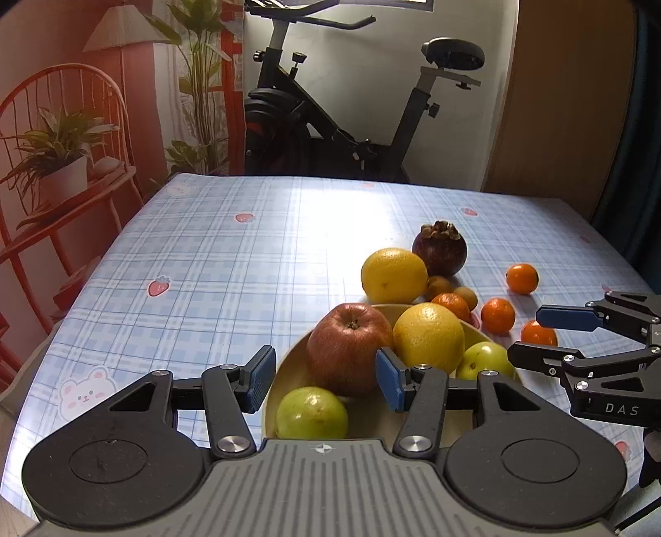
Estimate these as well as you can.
[request] does the red apple at pixel (x=349, y=347) sit further than 7 centimetres away from the lens
[reply] Yes
[request] Which of the cream plate at pixel (x=285, y=363) or the blue plaid cloth at pixel (x=206, y=256) is the shorter distance from the camera?
[reply] The cream plate is nearer the lens.
[request] I need the depth offset of the mangosteen at pixel (x=439, y=248) relative to the spot at (x=493, y=465), please.
[reply] The gap is 23.6 centimetres.
[request] How far is the spot at (x=162, y=140) from where the picture was taken?
[reply] Close to 70.7 centimetres.
[request] Estimate the extra distance from the camera to the spot at (x=404, y=75) compared with the spot at (x=130, y=52).
[reply] Close to 56.7 centimetres.
